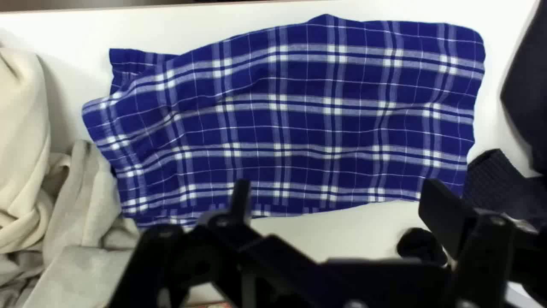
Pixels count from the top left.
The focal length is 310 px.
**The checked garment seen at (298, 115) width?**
roughly 0.264 m

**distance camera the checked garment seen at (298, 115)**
roughly 0.427 m

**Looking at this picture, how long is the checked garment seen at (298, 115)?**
roughly 0.505 m

